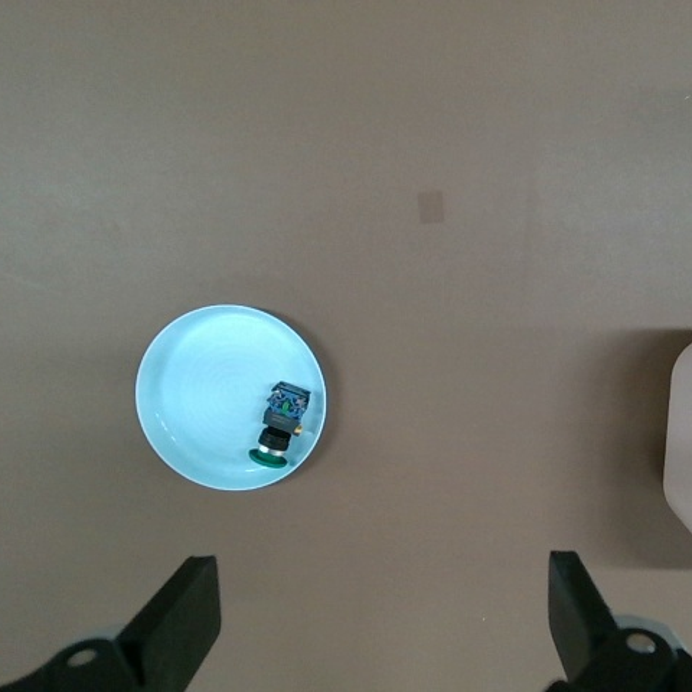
[request] whats the distance to the light blue plate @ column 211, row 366 from the gripper fingers
Report lengths in centimeters. Roughly is fine. Answer in JSON.
[reply] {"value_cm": 44}
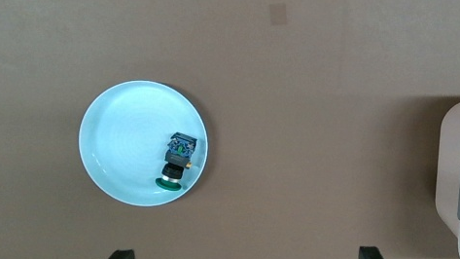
[request] whats the distance to the light blue plate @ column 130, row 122 from the gripper fingers
Report lengths in centimeters. Roughly is fine. Answer in JSON.
[reply] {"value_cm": 44}
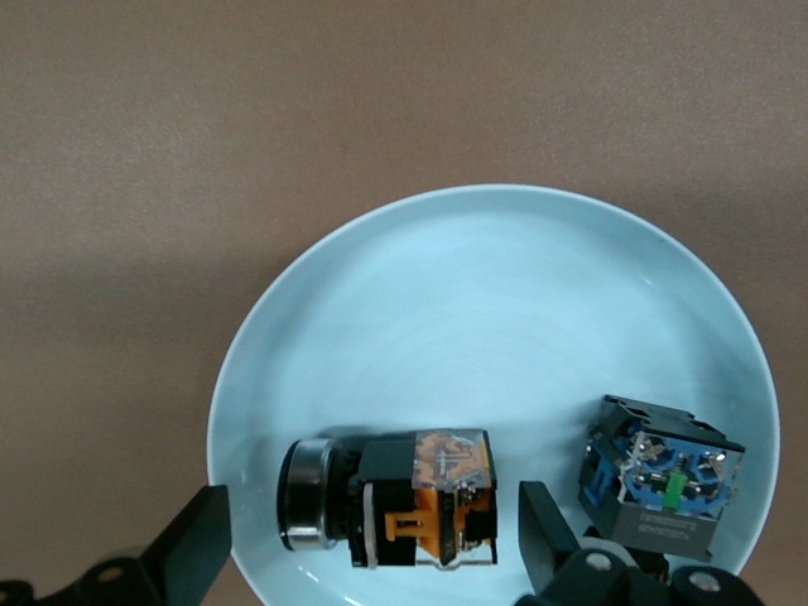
[request] whats the distance to the light blue plate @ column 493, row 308 from the gripper fingers
Report lengths in centimeters. Roughly is fine. Answer in JSON.
[reply] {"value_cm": 7}
